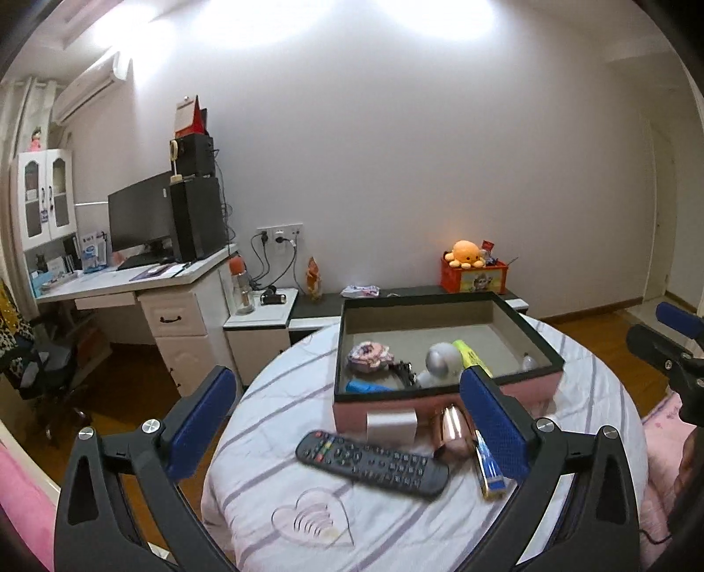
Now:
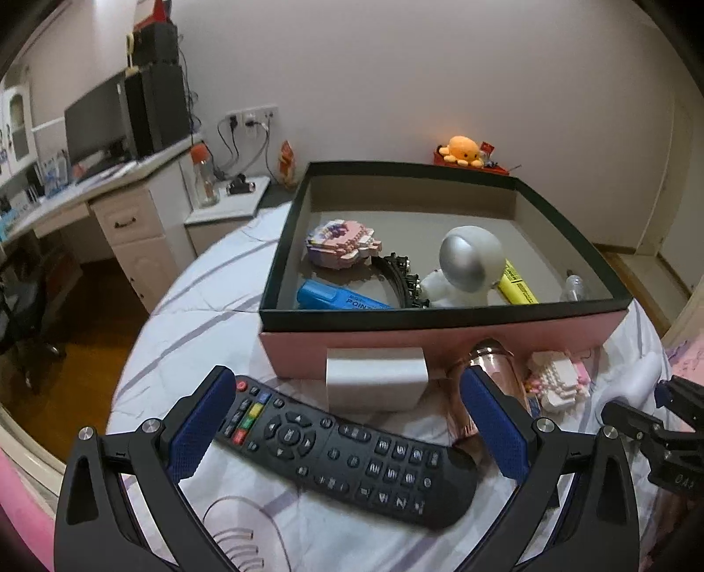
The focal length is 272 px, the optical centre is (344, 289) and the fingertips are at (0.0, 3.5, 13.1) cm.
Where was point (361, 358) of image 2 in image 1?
[384, 413]
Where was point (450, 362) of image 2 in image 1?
[431, 415]
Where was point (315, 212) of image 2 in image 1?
[349, 334]
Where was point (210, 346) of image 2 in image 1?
[294, 416]
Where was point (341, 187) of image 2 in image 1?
[366, 315]
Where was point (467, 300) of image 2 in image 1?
[442, 383]
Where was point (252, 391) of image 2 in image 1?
[325, 436]
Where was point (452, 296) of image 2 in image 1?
[434, 382]
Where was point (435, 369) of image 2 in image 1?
[422, 420]
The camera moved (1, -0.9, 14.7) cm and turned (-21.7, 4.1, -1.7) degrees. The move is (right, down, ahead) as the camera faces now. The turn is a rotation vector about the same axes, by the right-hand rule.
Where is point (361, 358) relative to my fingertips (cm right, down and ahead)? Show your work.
Match in image 1: (384, 413)
Lens distortion: too large to triangulate
Depth ≈ 12.8 cm
Right of the camera = (x − centre x) × depth / focal length = (361 − 344) × 12.8 / 272 = 0.8 cm
Down from the camera = (y − centre y) × depth / focal length = (358 − 289) × 12.8 / 272 = 3.2 cm
From the fingertips = (right, down, depth) − fingertips = (0.8, 3.2, 12.8) − (0.0, 3.5, 13.1) = (0.8, -0.3, -0.3) cm
Between the fingers? yes
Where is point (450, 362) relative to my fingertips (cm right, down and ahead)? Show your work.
Match in image 1: (431, 415)
Lens distortion: too large to triangulate
Depth ≈ 13.7 cm
Right of the camera ≈ 5.8 cm
Down from the camera ≈ 4.0 cm
From the fingertips = (right, down, depth) − fingertips = (5.8, 4.0, 13.7) − (0.0, 3.5, 13.1) = (5.8, 0.5, 0.6) cm
Between the fingers? no
